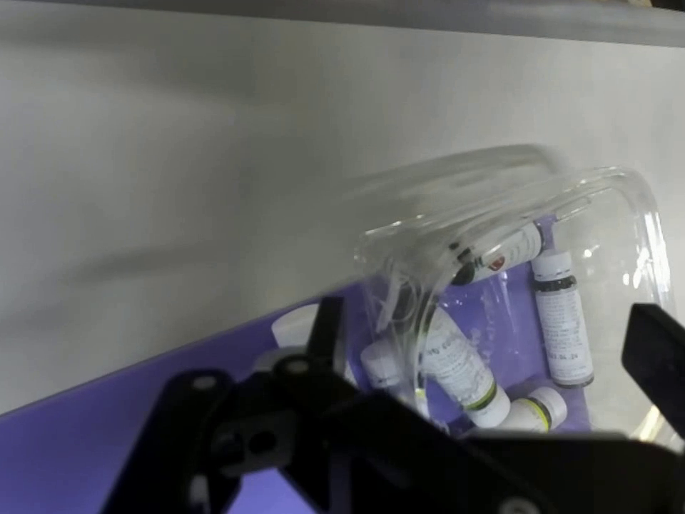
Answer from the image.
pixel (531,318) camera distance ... 29.6 cm.
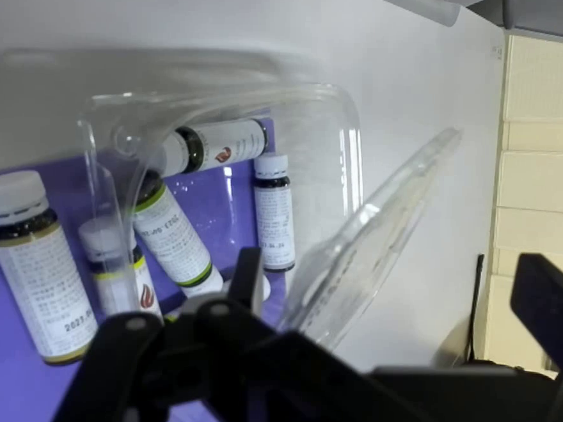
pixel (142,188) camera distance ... 21.7 cm.
